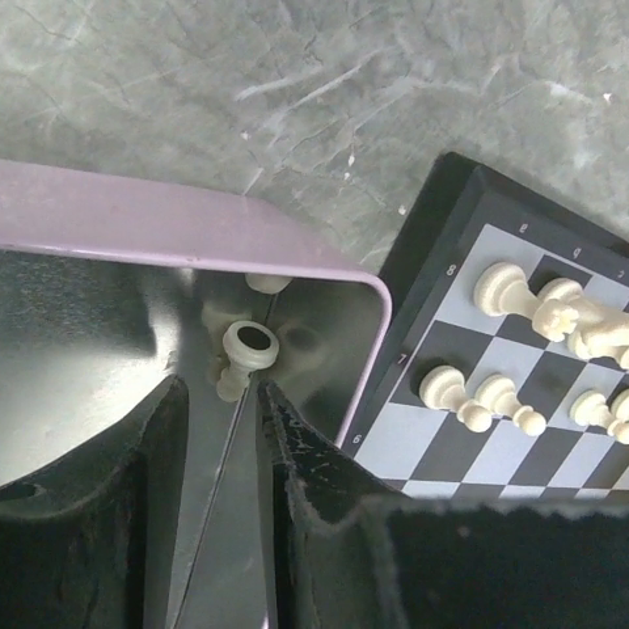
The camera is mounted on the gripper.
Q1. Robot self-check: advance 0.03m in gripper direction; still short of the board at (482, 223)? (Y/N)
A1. Y

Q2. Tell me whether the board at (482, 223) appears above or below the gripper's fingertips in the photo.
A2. above

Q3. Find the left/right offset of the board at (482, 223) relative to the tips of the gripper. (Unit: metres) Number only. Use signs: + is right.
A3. 0.076

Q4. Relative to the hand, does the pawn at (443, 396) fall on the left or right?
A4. right

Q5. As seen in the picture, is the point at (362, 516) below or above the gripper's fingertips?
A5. below

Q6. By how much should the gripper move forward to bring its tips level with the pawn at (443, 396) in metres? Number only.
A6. 0.017

